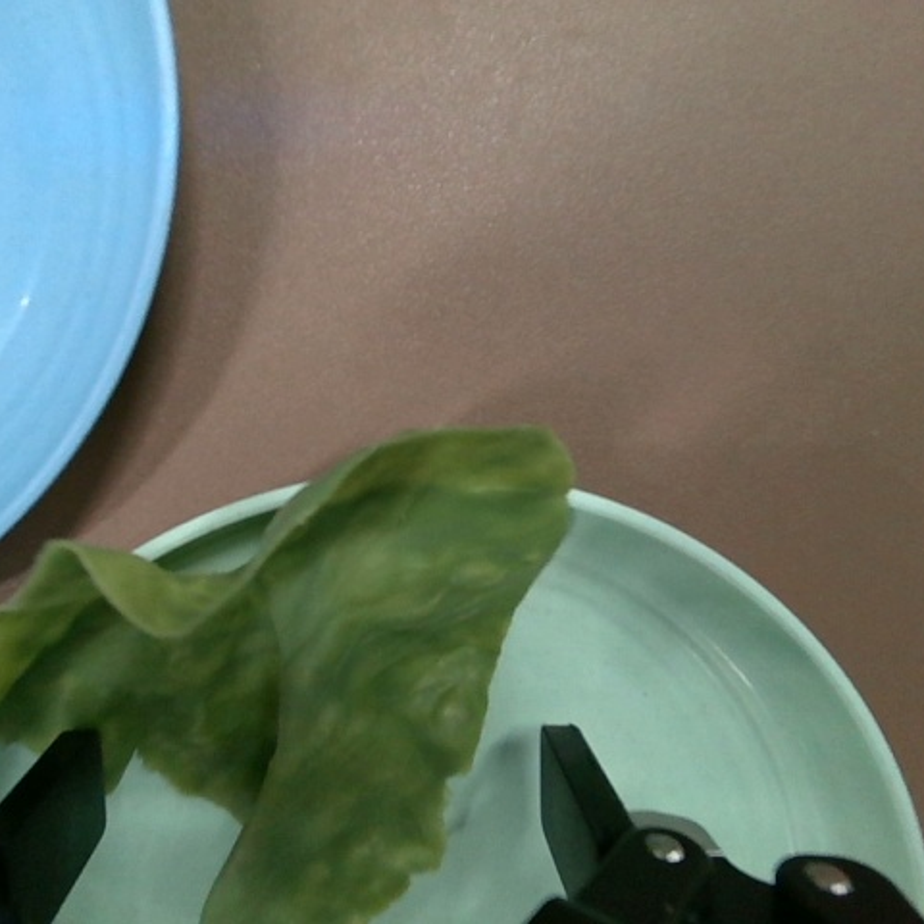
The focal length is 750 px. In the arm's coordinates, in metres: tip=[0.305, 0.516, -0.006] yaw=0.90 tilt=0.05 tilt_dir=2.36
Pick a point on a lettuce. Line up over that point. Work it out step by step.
Lettuce: at (310, 655)
Spot straight below the gripper: (323, 736)
Offset right in the image ~ 0.000 m
Offset up in the image ~ 0.029 m
Image right, in the arm's axes = (cos(yaw), sin(yaw)) = (cos(0.90), sin(0.90)) = (0.622, 0.783)
Image up, in the arm's axes = (-sin(yaw), cos(yaw)) = (-0.783, 0.622)
Move = offset right * image right + offset up * image up = 0.000 * (0.622, 0.783) + 0.029 * (-0.783, 0.622) = (-0.023, 0.018) m
New position = tip + move = (0.305, 0.516) + (-0.023, 0.018) = (0.282, 0.534) m
Distance to move = sqrt((-0.023)**2 + 0.018**2) = 0.029 m
Lined up already (within 0.02 m)? 0.029 >= 0.02, so no
